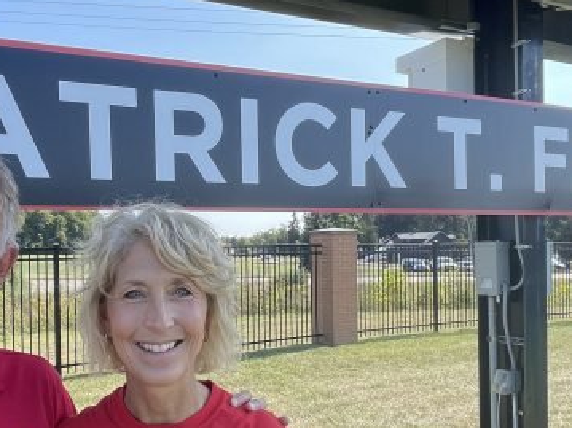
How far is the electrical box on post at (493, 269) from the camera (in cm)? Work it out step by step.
Endpoints: (490, 240), (492, 298)
True size ≈ 34.3 cm
Size in pixels = √((492 − 490)² + (298 − 240)²) = 58 px
Focal length ≈ 770 px
Depth = focal length × true size ÷ size in pixels = 770 × 34.3 ÷ 58 = 455.4 cm
